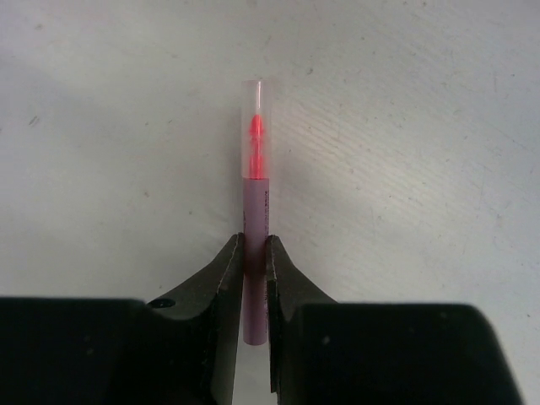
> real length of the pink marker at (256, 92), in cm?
My estimate is 12.3 centimetres.
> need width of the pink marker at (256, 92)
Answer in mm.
Maybe 11 millimetres.
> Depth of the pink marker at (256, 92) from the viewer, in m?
I'd estimate 0.153 metres.
